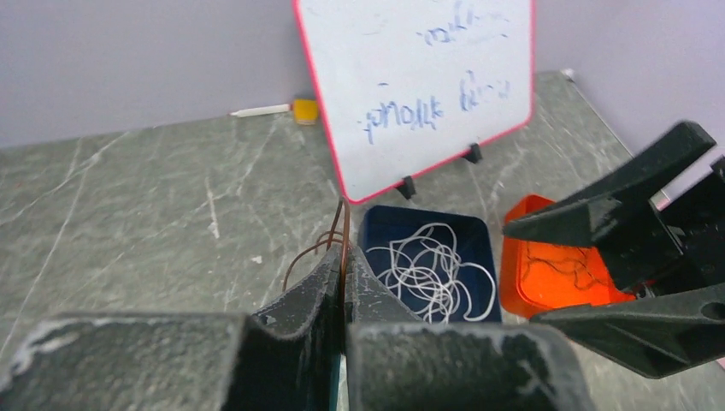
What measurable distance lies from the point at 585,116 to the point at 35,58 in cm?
96.5

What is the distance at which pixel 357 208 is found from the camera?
0.582m

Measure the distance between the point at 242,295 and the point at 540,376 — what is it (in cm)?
49.6

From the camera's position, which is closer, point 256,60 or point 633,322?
point 633,322

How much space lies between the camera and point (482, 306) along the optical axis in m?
0.526

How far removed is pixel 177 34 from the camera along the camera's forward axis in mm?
491

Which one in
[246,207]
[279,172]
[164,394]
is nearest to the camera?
[164,394]

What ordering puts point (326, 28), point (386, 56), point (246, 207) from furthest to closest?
point (246, 207), point (386, 56), point (326, 28)

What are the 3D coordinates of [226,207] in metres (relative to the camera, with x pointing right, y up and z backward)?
(-0.200, 0.000, -0.544)

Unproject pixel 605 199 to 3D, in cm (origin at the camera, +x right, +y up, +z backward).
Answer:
(15.2, 0.5, -22.7)

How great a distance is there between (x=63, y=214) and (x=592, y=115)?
996 millimetres

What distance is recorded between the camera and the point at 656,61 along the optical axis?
2.420 ft

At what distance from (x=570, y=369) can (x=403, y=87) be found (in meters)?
0.542

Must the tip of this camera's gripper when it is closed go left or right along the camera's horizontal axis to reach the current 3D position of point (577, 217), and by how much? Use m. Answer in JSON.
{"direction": "right", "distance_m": 0.147}

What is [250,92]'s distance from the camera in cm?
61.3

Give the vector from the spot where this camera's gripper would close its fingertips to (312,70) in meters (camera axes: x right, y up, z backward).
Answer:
(-0.056, 0.190, -0.314)

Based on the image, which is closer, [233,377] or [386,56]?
[233,377]

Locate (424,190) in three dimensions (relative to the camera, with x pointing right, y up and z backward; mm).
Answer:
(106, 29, -626)

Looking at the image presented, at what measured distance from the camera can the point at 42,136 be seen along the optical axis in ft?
1.769

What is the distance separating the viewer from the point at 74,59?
0.471 meters

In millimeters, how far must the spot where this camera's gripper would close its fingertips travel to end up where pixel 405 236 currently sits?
429

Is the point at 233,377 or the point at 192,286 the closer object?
the point at 233,377

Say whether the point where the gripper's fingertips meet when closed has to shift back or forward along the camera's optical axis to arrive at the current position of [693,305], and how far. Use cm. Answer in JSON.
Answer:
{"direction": "forward", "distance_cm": 2.3}

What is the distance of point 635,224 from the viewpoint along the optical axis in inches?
9.51

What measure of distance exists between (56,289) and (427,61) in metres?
0.576

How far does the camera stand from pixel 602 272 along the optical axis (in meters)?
0.605

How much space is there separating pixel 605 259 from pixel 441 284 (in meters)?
0.295
